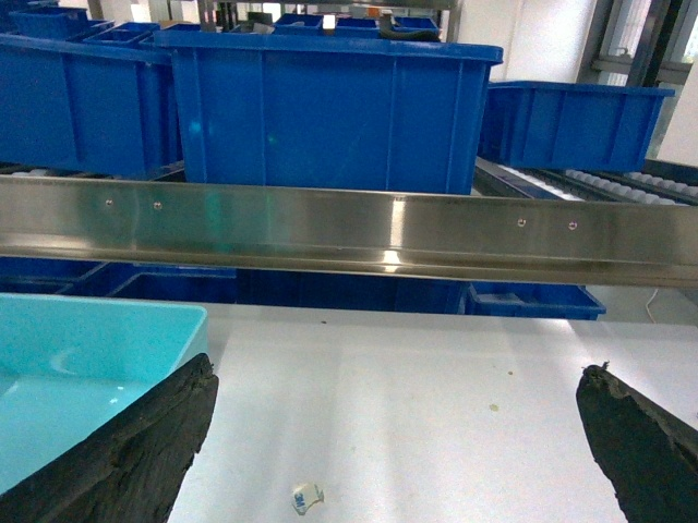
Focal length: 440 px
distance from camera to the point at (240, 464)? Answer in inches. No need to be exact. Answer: About 15in.
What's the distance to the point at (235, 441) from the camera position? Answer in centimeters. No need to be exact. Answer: Looks like 41cm.
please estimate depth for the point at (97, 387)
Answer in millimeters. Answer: 445mm or so.
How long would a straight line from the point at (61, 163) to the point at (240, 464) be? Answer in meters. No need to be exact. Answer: Straight line: 0.53m.
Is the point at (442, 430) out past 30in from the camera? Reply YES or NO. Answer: NO
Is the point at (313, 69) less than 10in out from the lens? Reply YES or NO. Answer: NO
